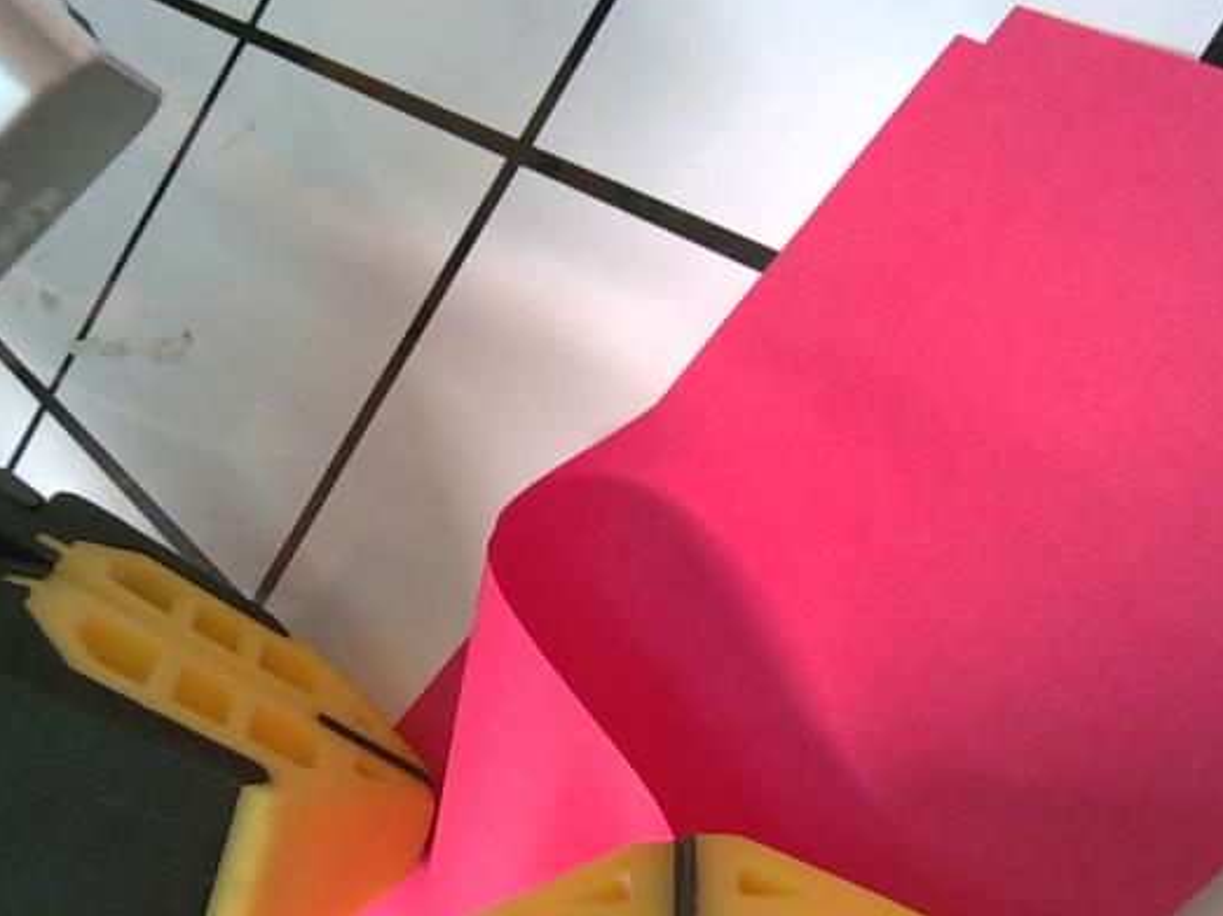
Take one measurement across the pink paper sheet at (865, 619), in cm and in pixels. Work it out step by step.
True span ≈ 9.3 cm
Edges: (652, 414), (1170, 913)
Span in pixels = sqrt((1170 - 652)^2 + (913 - 414)^2) = 719 px
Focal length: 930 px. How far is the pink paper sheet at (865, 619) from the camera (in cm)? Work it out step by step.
Depth = focal length * true span / span in pixels = 930 * 9.3 / 719 = 12.0 cm
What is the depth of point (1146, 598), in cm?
10.6
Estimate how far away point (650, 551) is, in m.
0.135
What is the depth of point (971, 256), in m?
0.123
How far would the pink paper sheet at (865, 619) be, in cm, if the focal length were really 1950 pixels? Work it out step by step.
Depth = focal length * true span / span in pixels = 1950 * 9.3 / 719 = 25.2 cm
